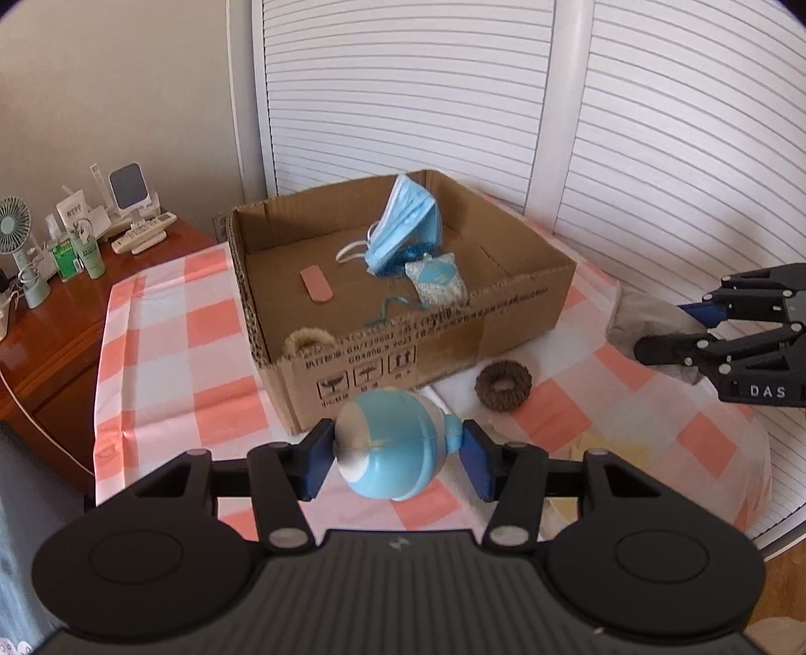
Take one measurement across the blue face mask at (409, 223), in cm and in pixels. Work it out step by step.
Real size ~ 9.2 cm
Endpoints: (371, 273), (431, 195)
Apparent size = sqrt((431 - 371)**2 + (273 - 195)**2) = 98 px
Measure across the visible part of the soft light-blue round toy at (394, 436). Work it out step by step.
Real size ~ 4.5 cm
Endpoints: (360, 494), (419, 395)
Apparent size = sqrt((419 - 360)**2 + (494 - 395)**2) = 115 px
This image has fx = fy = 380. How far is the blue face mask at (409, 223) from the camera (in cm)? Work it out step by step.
Distance from the camera = focal length * real size / apparent size = 380 * 9.2 / 98 = 35.7 cm
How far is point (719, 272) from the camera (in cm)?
36.3
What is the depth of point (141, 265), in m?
0.512
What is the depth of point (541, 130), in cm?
43.1
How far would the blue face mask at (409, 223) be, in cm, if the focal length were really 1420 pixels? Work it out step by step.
Distance from the camera = focal length * real size / apparent size = 1420 * 9.2 / 98 = 133.3 cm
